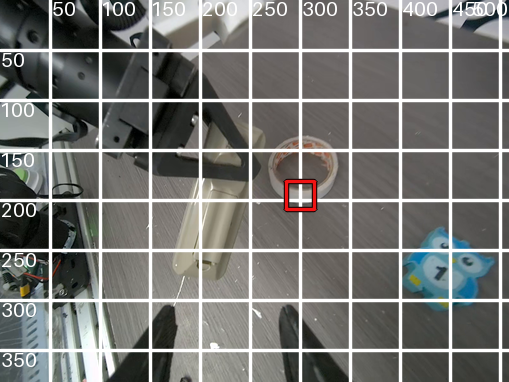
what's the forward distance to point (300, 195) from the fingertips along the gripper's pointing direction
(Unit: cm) ~18.7cm
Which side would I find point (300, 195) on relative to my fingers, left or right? right
